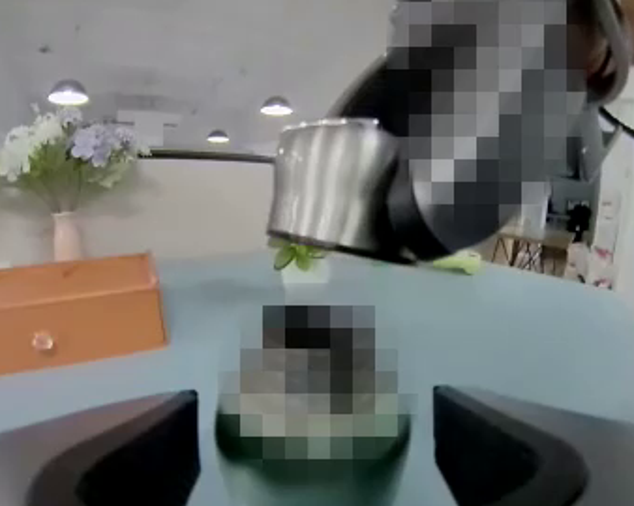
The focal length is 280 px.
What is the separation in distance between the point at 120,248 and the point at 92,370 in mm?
408

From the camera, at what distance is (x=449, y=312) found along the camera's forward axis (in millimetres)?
391

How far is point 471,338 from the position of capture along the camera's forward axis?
1.036 feet

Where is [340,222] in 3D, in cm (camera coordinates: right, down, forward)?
(0.5, -0.7, 6.5)

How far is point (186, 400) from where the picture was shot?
94 millimetres

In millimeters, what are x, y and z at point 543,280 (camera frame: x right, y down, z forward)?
(524, 61, 553)

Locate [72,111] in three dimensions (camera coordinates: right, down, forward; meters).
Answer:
(-0.430, -0.252, 0.375)

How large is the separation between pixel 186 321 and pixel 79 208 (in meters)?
0.375

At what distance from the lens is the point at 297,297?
17.56 inches

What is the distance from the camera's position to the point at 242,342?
0.303 meters

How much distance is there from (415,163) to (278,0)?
409.8 centimetres

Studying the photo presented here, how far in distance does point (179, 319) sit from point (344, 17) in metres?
4.070

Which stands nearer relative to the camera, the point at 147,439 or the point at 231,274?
the point at 147,439

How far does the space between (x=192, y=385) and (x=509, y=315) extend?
429 mm

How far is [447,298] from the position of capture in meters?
0.443

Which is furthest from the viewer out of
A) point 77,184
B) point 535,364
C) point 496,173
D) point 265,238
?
point 265,238

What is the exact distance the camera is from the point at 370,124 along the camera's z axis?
0.064 m

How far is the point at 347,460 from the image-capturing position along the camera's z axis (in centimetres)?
6.7

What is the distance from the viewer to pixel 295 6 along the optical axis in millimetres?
2816

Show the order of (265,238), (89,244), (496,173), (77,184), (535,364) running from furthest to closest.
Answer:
(265,238), (89,244), (77,184), (535,364), (496,173)

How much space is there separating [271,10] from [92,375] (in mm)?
4124

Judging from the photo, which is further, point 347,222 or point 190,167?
point 190,167
